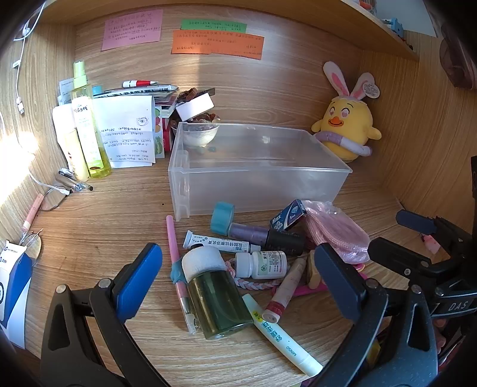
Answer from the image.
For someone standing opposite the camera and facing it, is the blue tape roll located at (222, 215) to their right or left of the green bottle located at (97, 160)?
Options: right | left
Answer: left
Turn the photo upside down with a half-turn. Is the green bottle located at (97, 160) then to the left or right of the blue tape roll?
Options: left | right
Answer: right
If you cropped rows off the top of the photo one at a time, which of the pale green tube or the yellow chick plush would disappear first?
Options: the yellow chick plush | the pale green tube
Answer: the yellow chick plush
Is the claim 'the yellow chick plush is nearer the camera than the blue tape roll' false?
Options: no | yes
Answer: yes
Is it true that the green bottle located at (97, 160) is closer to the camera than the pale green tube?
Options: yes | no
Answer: no
